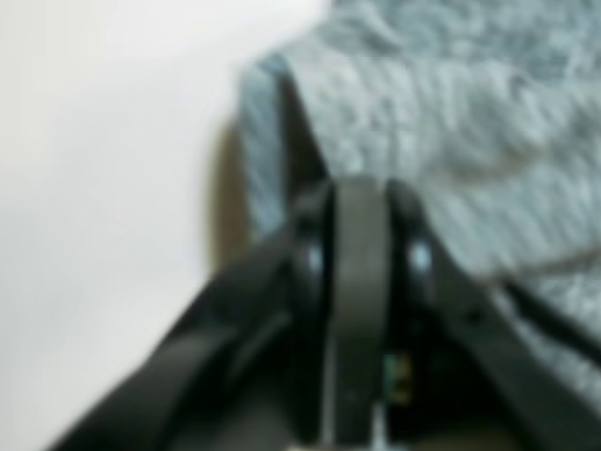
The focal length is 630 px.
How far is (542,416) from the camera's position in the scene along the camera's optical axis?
67 millimetres

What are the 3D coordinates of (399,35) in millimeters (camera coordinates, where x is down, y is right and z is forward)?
(-47, 25, 158)

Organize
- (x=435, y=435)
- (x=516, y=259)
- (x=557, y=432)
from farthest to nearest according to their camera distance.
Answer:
(x=516, y=259), (x=435, y=435), (x=557, y=432)

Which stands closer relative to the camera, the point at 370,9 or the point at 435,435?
the point at 435,435

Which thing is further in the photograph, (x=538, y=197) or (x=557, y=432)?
(x=538, y=197)

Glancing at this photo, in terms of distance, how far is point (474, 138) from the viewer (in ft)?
0.48

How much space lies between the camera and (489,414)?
7.2 centimetres

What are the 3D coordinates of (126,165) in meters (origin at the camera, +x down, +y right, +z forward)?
(-0.015, -0.044, 0.166)

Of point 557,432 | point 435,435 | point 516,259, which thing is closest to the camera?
point 557,432

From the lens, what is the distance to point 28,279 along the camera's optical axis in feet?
0.55

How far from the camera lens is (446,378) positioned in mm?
85

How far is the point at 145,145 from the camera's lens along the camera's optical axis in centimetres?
16.5

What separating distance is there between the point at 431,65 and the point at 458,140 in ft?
0.07

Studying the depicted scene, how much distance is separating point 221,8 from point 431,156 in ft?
0.22

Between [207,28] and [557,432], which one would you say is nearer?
[557,432]

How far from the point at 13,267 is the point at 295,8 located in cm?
9.8

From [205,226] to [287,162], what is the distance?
0.097ft

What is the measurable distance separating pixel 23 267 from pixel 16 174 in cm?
2.4

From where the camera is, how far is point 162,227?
0.16 meters

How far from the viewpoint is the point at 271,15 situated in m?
0.16

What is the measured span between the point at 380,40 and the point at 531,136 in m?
0.04

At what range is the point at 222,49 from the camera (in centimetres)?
16.4

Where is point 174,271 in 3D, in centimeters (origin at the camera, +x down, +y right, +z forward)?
(1.2, -3.2, 16.3)
